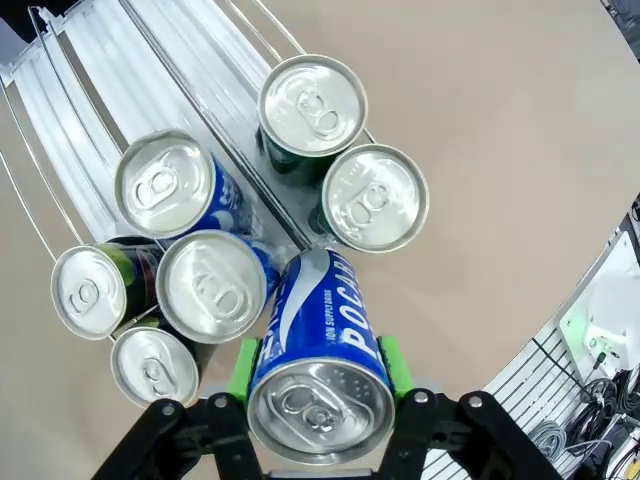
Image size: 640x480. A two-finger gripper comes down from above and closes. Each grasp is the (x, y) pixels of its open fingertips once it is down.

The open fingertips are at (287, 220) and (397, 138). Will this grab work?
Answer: Yes

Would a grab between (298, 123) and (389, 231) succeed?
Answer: No

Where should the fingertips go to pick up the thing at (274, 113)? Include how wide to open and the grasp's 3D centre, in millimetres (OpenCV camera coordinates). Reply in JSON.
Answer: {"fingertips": [[284, 192], [380, 133]], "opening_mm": 63, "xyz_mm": [6, -44, 191]}

